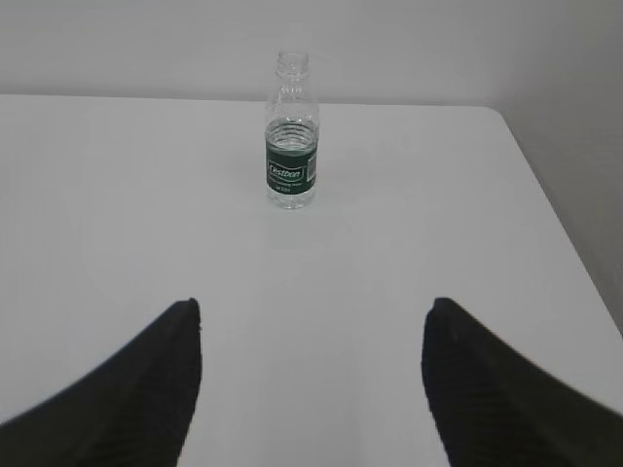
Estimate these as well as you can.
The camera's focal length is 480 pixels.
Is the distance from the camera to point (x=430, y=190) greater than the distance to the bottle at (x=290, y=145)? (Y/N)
Y
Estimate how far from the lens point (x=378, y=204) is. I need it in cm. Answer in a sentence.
Point (x=378, y=204) appears at a camera distance of 57.5 cm.
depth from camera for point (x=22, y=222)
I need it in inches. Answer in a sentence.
Point (x=22, y=222) is at a depth of 20.3 in.
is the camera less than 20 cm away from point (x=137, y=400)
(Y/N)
Y
